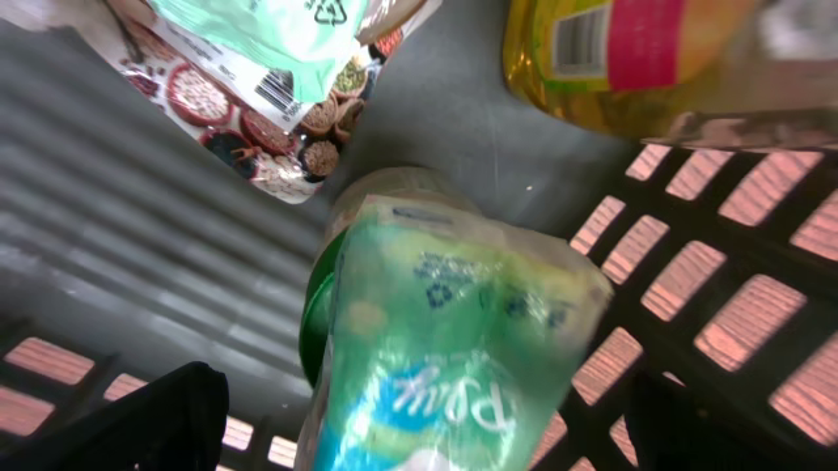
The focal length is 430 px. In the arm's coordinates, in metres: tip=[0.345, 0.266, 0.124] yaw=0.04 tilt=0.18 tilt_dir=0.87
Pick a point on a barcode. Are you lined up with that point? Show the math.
Barcode: at (275, 89)
Going straight down, the gripper lands at: (415, 386)
Offset right in the picture ≈ -0.038 m
Offset up in the picture ≈ 0.064 m
Picture right, in the arm's axes = (cos(yaw), sin(yaw)) = (cos(0.04), sin(0.04)) = (0.999, 0.040)
Picture up, in the arm's axes = (-sin(yaw), cos(yaw)) = (-0.040, 0.999)
Move = offset right × picture right + offset up × picture up = -0.038 × (0.999, 0.040) + 0.064 × (-0.040, 0.999) = (-0.041, 0.062) m
Goal = tip + move = (0.345, 0.266) + (-0.041, 0.062) = (0.304, 0.328) m
Length of the move = √((-0.041)² + 0.062²) = 0.074 m
Lined up (within 0.02 m)? 0.074 ≥ 0.02, so no
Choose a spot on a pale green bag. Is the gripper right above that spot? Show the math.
Pale green bag: at (292, 34)
Going straight down, the gripper lands at: (415, 386)
Offset right in the picture ≈ -0.029 m
Offset up in the picture ≈ 0.078 m
Picture right, in the arm's axes = (cos(yaw), sin(yaw)) = (cos(0.04), sin(0.04)) = (0.999, 0.040)
Picture up, in the arm's axes = (-sin(yaw), cos(yaw)) = (-0.040, 0.999)
Move = offset right × picture right + offset up × picture up = -0.029 × (0.999, 0.040) + 0.078 × (-0.040, 0.999) = (-0.032, 0.077) m
Goal = tip + move = (0.345, 0.266) + (-0.032, 0.077) = (0.313, 0.343) m
Length of the move = √((-0.032)² + 0.077²) = 0.083 m
Lined up (within 0.02 m)? 0.083 ≥ 0.02, so no
